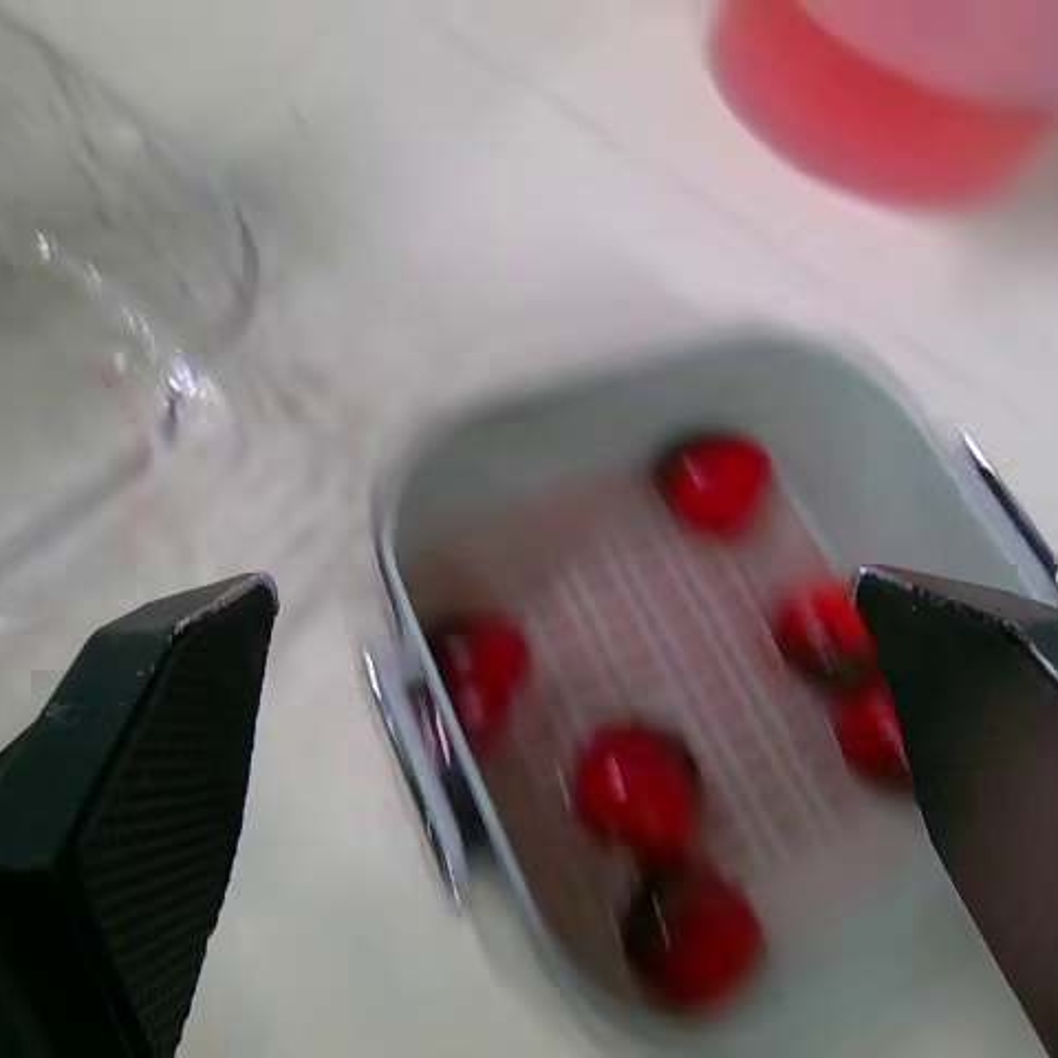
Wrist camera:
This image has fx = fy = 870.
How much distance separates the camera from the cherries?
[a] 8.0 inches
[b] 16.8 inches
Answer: a
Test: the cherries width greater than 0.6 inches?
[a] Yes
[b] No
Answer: a
